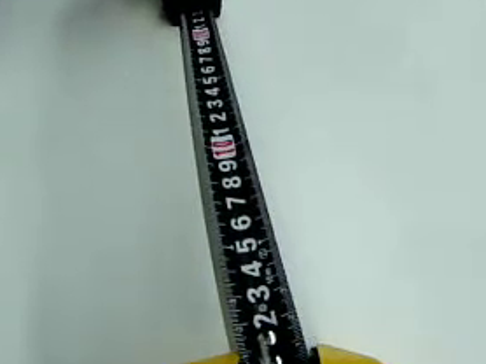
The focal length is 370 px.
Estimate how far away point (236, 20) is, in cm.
24.9
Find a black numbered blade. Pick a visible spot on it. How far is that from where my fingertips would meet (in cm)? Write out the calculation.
Where the fingertips would meet: at (292, 347), depth ~ 12.5 cm
Black numbered blade: at (264, 328), depth ~ 11.8 cm
Forward = object depth - fingertip depth = 11.8 - 12.5 = -0.7 cm
Right of the fingertips ~ -0.9 cm
Down from the fingertips ~ -1.1 cm
Distance = sqrt(forward**2 + right**2 + down**2) = sqrt((-0.7)**2 + (-0.9)**2 + (-1.1)**2) = 1.6 cm
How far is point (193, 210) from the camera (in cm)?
16.3
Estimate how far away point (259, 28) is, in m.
0.241
